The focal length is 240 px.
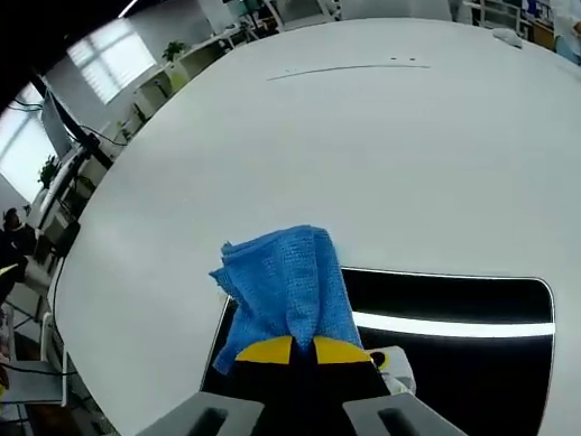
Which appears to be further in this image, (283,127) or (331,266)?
(283,127)

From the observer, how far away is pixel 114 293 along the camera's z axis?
215 mm

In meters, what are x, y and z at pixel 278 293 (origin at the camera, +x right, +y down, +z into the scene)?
(-0.006, 0.038, 0.114)

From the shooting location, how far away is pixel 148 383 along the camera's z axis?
139mm

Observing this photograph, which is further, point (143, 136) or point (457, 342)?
point (143, 136)

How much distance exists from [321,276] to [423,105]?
23.9 cm

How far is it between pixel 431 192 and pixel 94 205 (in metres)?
0.626

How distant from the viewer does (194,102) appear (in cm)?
49.1

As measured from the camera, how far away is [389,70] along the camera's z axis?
0.296 m

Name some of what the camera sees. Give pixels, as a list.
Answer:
- fragile mirror (457,352)

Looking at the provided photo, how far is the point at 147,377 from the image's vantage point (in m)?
0.143

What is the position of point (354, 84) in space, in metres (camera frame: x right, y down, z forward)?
(0.091, -0.192, 0.290)

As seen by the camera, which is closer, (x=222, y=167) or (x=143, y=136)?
(x=222, y=167)

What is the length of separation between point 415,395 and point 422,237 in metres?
0.102

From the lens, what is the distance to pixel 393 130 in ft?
0.693

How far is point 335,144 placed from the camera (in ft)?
0.735

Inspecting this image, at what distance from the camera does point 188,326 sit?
161mm

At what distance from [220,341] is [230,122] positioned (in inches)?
11.97
